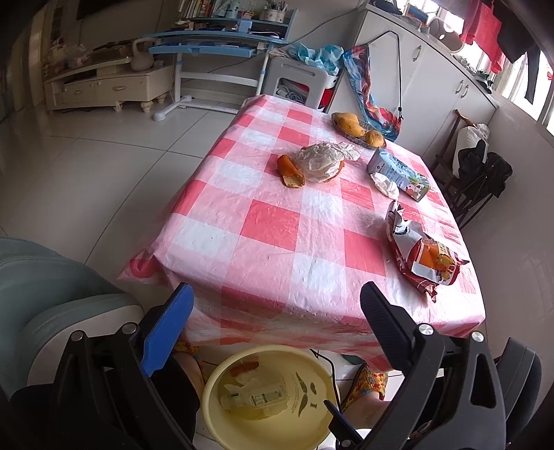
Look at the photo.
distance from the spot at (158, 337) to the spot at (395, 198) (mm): 364
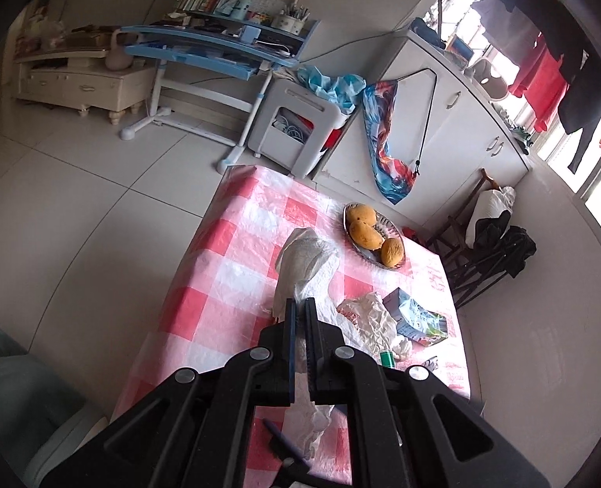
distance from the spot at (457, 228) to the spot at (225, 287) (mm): 1477
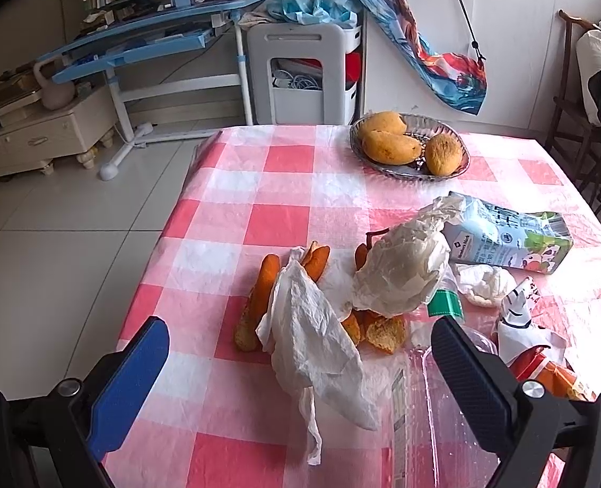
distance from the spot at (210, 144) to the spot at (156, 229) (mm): 637
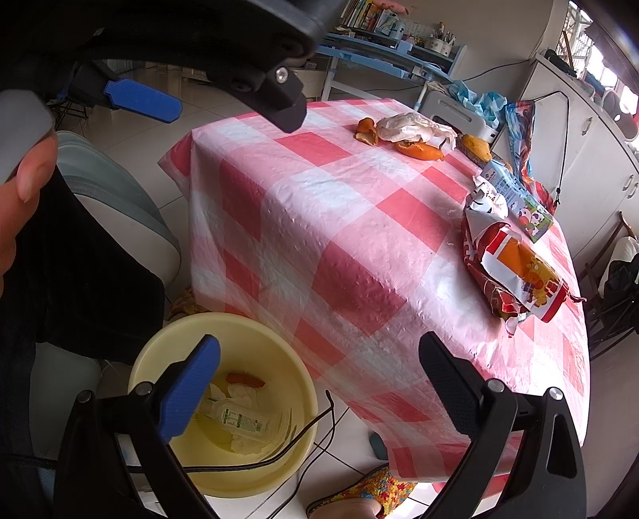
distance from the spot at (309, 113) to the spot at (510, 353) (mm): 318
